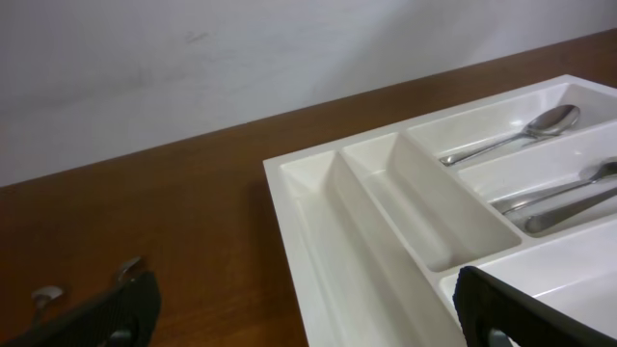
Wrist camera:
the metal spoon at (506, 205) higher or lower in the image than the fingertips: Higher.
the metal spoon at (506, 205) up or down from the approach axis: Down.
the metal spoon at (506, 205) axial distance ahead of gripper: 8 inches.
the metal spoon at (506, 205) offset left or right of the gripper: Right by 8 inches.
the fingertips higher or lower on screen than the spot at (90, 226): Lower.
